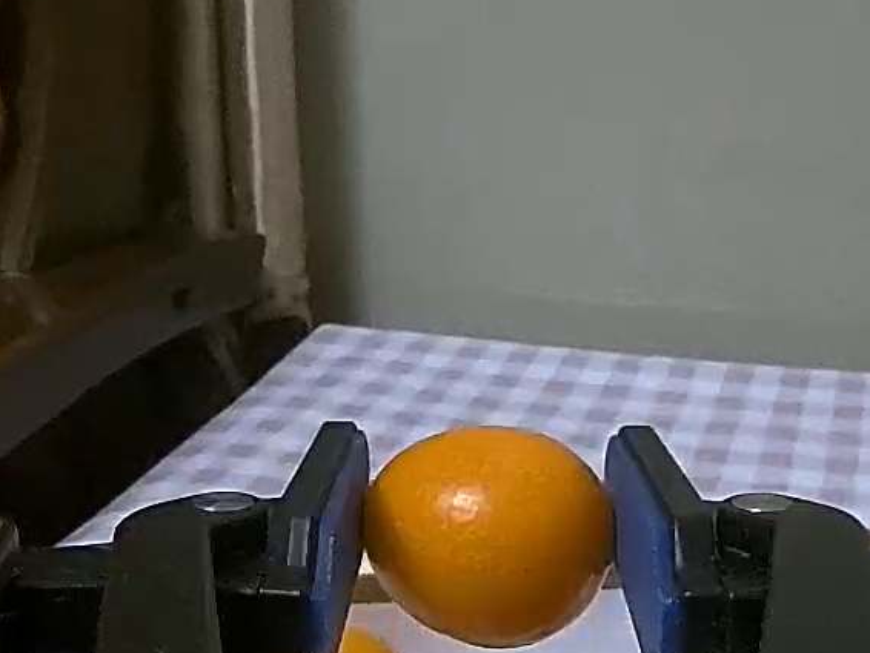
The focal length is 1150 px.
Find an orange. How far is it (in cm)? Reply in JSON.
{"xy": [486, 526], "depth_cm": 13.3}
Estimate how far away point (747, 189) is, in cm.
64.4
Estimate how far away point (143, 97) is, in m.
0.644
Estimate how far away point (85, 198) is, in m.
0.596
